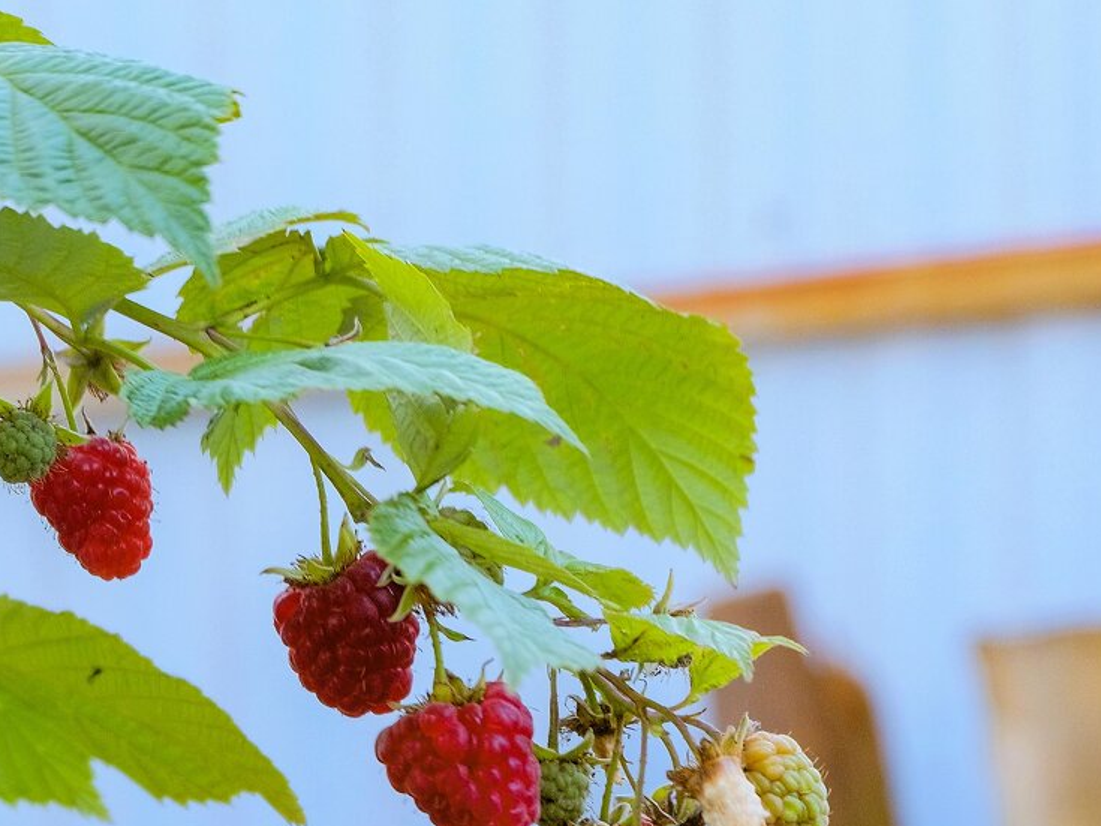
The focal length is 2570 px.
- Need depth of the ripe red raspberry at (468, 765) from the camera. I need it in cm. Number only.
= 32.1
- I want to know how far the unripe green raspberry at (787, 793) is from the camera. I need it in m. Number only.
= 0.327
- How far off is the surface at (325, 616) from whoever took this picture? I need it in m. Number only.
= 0.328
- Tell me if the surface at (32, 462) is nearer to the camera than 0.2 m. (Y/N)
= N
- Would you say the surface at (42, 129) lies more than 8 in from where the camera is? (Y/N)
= Y
